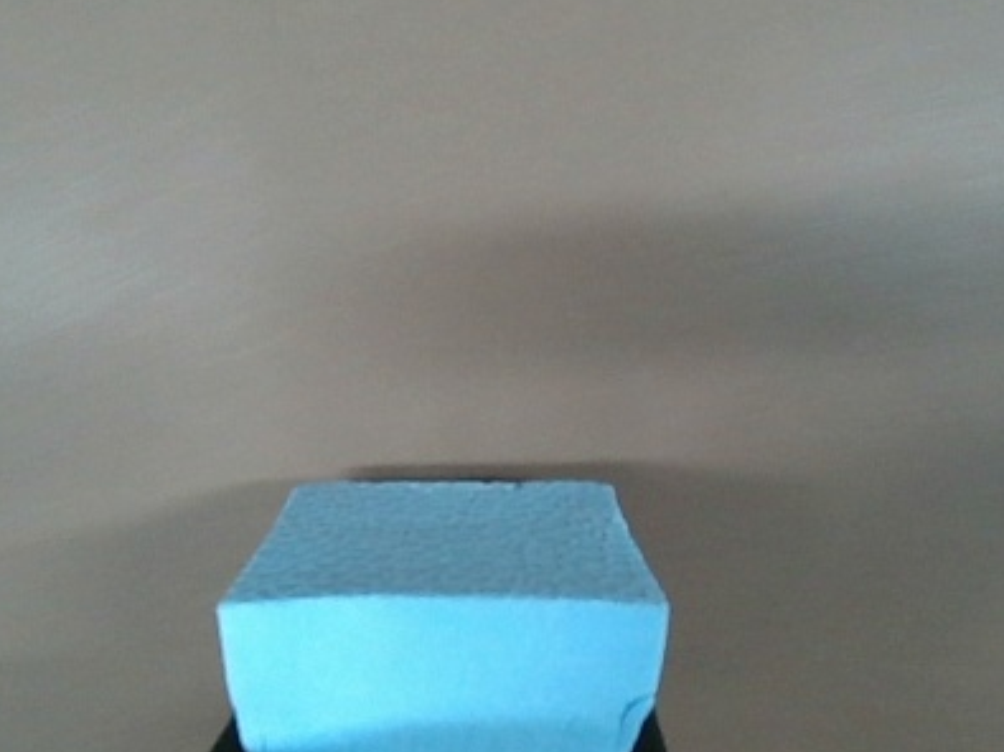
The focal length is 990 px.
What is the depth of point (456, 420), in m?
0.196
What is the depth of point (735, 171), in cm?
19.3
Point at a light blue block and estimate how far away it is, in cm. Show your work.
Position in the image: (446, 646)
Edge pixels: (245, 743), (631, 743)
Apparent span = 631 - 245 = 386 px
Actual span ≈ 5.4 cm
Distance from the camera = focal length * actual span / apparent span = 990 * 5.4 / 386 = 13.8 cm
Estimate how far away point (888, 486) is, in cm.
20.3
